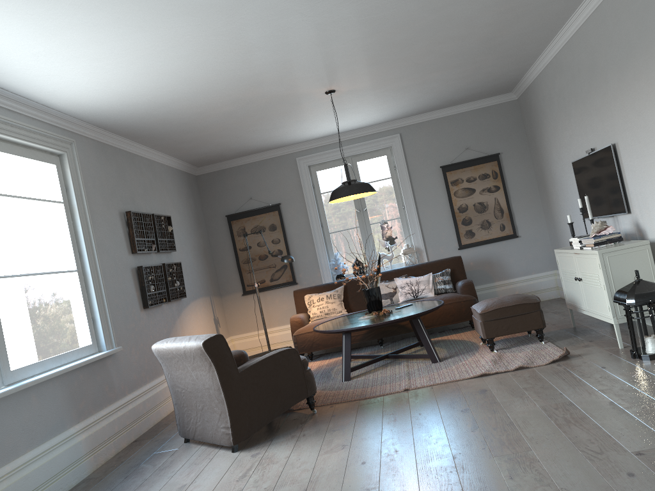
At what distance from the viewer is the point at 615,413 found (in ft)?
9.90

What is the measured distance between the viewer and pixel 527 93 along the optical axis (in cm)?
698

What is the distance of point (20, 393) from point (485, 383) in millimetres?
3122

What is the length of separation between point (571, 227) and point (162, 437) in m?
3.94

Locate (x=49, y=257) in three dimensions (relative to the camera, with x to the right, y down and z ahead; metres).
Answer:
(-11.21, 0.65, 22.88)

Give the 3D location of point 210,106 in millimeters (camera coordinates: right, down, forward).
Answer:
(-1088, -1255, 5256)

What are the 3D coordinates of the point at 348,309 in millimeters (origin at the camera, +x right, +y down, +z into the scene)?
(265, 833, 7016)

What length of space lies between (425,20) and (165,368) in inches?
129

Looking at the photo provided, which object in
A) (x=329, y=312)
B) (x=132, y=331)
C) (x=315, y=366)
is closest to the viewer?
(x=132, y=331)

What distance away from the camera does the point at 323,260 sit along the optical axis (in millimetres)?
7711

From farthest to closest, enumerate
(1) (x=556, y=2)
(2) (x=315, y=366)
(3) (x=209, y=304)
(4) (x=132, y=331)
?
(3) (x=209, y=304), (2) (x=315, y=366), (4) (x=132, y=331), (1) (x=556, y=2)

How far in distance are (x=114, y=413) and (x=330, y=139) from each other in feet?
14.9

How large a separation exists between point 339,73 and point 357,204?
9.24ft

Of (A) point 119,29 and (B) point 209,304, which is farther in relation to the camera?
(B) point 209,304

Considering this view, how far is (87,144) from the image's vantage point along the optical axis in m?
5.08

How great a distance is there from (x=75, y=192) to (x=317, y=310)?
3.19 meters

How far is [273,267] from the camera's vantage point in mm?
7766

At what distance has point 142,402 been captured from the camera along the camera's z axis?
4.94 m

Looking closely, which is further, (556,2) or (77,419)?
(556,2)

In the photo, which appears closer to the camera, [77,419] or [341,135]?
[77,419]

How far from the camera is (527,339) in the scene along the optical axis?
5.21m

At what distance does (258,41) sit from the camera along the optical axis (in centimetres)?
403

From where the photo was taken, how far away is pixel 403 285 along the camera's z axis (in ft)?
22.0
